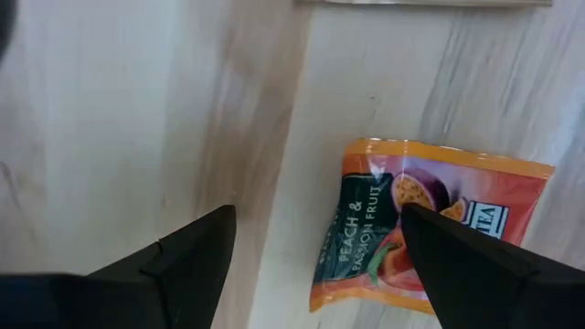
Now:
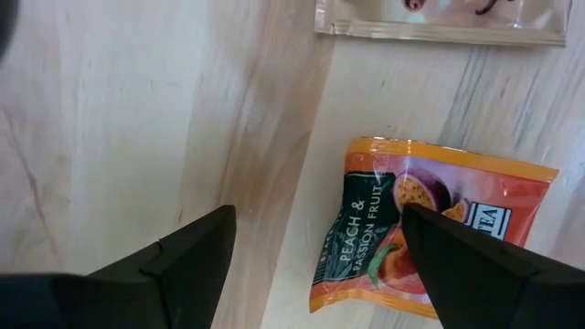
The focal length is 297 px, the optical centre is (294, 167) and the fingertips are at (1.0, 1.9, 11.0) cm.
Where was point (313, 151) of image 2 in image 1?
[296, 126]
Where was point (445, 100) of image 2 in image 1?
[431, 70]
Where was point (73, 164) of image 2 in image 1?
[47, 152]
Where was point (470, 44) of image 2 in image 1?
[454, 6]
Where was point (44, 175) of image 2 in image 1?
[18, 164]
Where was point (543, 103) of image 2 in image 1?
[531, 66]
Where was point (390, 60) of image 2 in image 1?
[372, 27]
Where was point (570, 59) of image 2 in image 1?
[559, 16]
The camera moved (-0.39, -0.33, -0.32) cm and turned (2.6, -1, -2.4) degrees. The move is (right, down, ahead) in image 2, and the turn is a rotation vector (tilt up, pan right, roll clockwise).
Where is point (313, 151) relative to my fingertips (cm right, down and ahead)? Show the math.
Match in image 1: (296, 126)
Lens distortion: small, but the point shifts too little to triangulate reliably
Depth: about 10.4 cm
Right of the camera = (x - centre x) * depth / focal length = (313 - 294) * 10.4 / 297 = 0.7 cm
Down from the camera = (y - centre y) * depth / focal length = (151 - 167) * 10.4 / 297 = -0.6 cm
Offset = (right, down, depth) - fingertips = (0.7, -0.6, 10.4) - (1.0, 1.9, 11.0) = (-0.3, -2.5, -0.6) cm
Between the fingers? no
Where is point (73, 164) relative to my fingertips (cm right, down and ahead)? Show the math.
Match in image 1: (47, 152)
Lens distortion: small
Corrected for the turn = (47, 152) rotated by (-2.6, 1, 2.4) degrees = (57, 156)
Disparity in x = 57 - 73 = -16 px
Pixels from centre = 57 - 294 = -237 px
Depth = (focal length * move right - pixels from centre * move ahead) / disparity = (297 * (-0.39) - (-237) * (-0.32)) / (-16) = (-115.83 - 75.84) / (-16) = -191.67 / (-16) = 12.0 cm
Right of the camera = (x - centre x) * depth / focal length = (73 - 294) * 12.0 / 297 = -8.9 cm
Down from the camera = (y - centre y) * depth / focal length = (164 - 167) * 12.0 / 297 = -0.1 cm
Offset = (right, down, depth) - fingertips = (-8.9, -0.1, 12.0) - (1.0, 1.9, 11.0) = (-9.9, -2.0, 1.0) cm
Between the fingers? no
